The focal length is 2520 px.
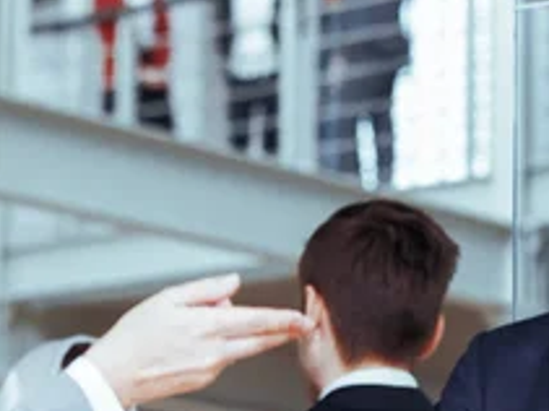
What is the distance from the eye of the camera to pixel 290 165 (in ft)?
33.9

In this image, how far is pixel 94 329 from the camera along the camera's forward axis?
13158mm

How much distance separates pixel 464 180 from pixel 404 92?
52cm

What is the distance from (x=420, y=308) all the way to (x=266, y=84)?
23.7 ft

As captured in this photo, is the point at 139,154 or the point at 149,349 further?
the point at 139,154

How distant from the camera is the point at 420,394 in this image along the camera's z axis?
149 inches

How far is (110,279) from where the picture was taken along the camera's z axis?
40.5 feet

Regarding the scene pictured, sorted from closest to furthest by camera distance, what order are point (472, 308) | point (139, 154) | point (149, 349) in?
point (149, 349), point (139, 154), point (472, 308)

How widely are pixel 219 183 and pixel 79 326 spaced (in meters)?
3.09

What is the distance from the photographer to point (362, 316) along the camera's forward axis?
3.81 metres

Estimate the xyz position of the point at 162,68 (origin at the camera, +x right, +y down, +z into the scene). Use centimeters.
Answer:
(-48, -59, 1095)

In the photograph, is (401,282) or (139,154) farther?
(139,154)

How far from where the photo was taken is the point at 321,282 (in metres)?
3.89

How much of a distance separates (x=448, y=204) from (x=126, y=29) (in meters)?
1.59

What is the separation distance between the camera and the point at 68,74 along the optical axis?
460 inches

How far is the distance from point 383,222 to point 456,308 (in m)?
8.19

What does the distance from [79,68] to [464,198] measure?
182 centimetres

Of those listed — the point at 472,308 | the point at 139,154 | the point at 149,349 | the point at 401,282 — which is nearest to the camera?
the point at 149,349

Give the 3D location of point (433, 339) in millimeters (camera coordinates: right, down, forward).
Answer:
(242, 205, 3857)

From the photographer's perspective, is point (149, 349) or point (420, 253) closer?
point (149, 349)

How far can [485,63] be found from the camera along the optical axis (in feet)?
36.0

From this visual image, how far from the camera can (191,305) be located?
6.94 ft

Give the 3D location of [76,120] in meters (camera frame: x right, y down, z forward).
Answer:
(-0.72, -0.31, 9.35)
